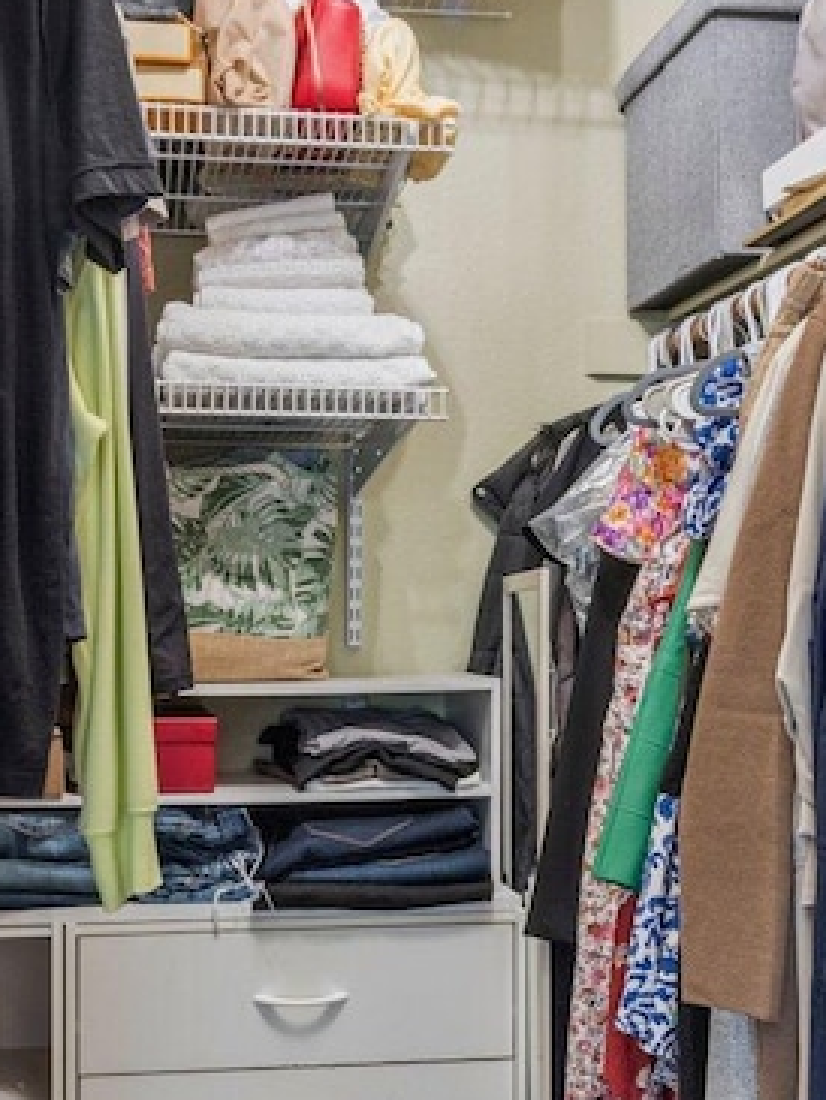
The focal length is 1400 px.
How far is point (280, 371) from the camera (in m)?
1.876
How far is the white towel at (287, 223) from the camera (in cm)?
196.6
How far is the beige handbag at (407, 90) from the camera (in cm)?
187.6
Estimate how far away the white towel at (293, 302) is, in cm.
192.2
